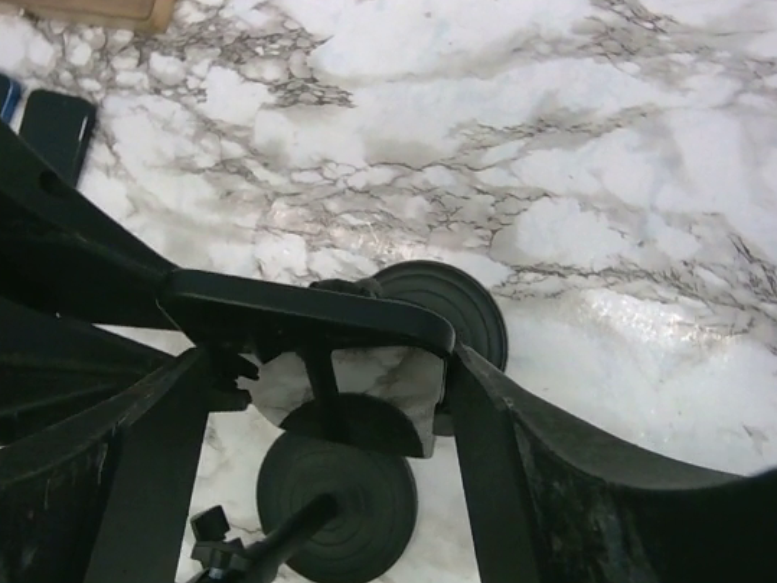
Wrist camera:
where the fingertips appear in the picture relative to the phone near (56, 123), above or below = Below.
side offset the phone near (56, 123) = 24.0 centimetres left.
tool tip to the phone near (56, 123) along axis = 33.1 centimetres.
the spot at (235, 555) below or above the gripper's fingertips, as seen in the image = Below.
